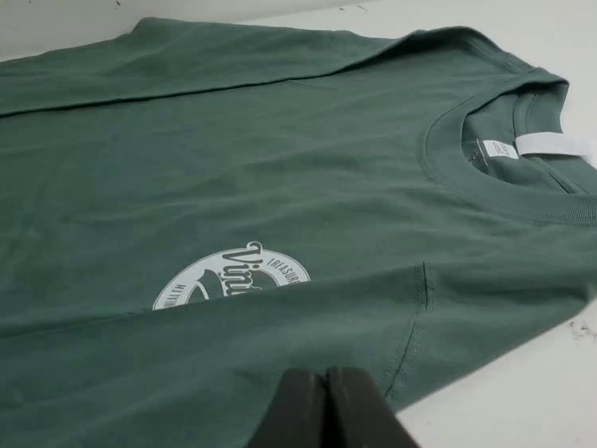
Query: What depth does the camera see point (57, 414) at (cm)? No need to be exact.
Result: approximately 32 cm
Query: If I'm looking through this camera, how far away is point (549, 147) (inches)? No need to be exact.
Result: approximately 18 in
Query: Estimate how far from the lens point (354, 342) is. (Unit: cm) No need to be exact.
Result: approximately 33 cm
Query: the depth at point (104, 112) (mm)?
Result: approximately 593 mm
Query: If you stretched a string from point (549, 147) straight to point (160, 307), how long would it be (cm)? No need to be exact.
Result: approximately 25 cm
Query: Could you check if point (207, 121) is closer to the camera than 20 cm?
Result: no
